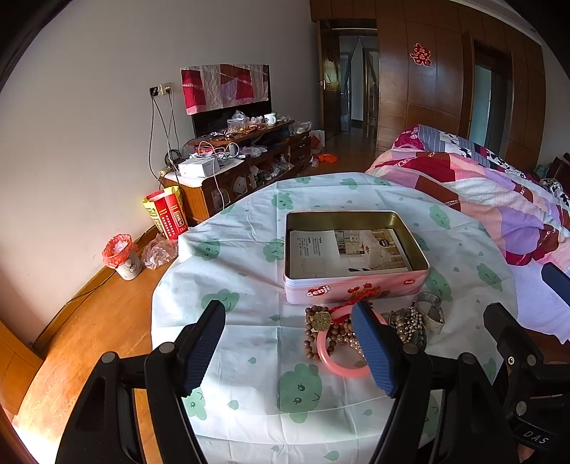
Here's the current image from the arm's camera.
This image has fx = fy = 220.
**Given point (248,265) and point (314,369), return the one farther from the camera.**
point (248,265)

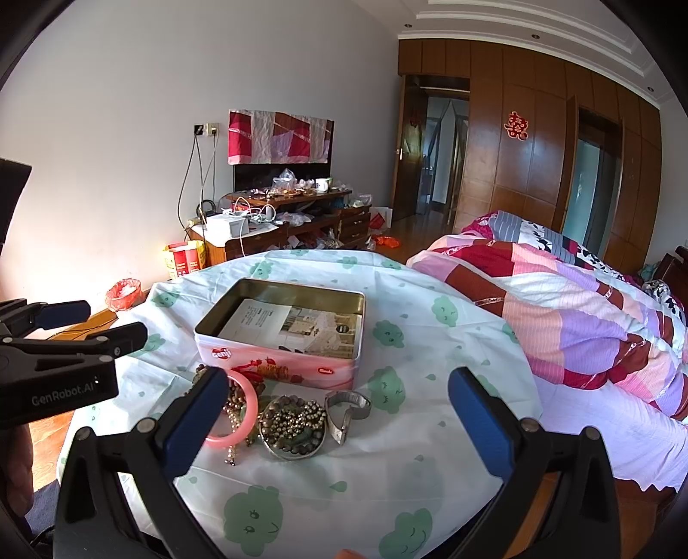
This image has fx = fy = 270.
**Given point (145,128) and point (149,323), return the one farther from the camera.**
point (145,128)

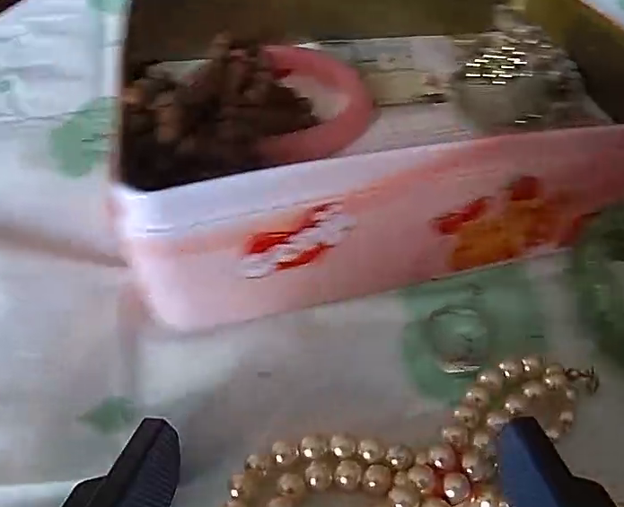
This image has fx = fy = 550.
**Given point (532,236) and point (100,55), return the one farther from the camera.**
point (100,55)

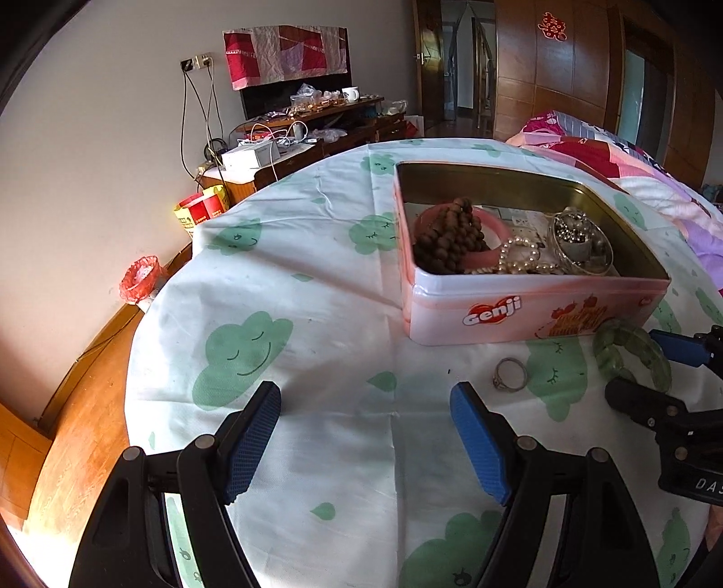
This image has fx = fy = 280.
**Given point (525,343) and point (399,416), return the one farther from the camera.**
point (525,343)

